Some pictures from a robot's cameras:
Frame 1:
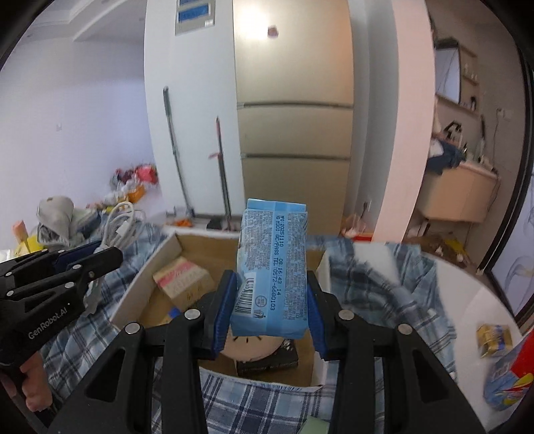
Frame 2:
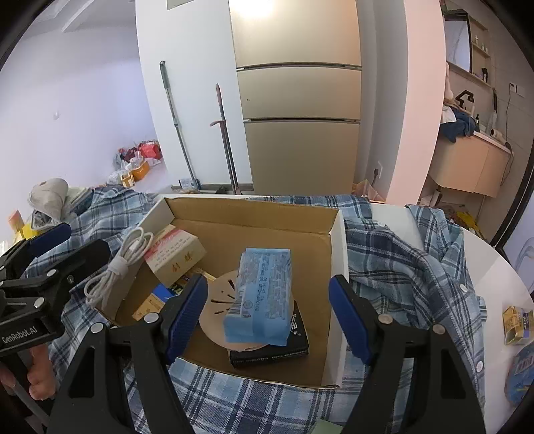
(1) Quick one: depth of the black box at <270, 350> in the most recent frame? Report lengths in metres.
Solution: 0.14 m or so.
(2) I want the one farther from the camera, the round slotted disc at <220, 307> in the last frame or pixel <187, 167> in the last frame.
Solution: That's pixel <187, 167> in the last frame.
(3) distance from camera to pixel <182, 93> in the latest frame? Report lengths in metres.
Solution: It's about 1.21 m away.
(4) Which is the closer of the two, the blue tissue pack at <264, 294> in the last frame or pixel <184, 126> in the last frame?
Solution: That would be the blue tissue pack at <264, 294> in the last frame.
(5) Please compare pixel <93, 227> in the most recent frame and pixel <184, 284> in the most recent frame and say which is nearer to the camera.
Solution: I'd say pixel <184, 284> in the most recent frame.
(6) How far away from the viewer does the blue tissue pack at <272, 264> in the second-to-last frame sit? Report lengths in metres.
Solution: I'd say 0.11 m.
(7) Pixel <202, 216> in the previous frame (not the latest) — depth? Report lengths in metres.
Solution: Somewhere near 1.82 m.
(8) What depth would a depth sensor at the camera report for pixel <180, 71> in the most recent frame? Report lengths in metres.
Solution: Its depth is about 1.08 m.
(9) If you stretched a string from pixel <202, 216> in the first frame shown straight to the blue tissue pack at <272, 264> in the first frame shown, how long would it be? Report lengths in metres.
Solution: I'd say 1.81 m.
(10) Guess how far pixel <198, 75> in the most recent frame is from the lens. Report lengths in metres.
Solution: The depth is 1.11 m.
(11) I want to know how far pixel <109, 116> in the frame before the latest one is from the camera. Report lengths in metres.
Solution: About 1.93 m.
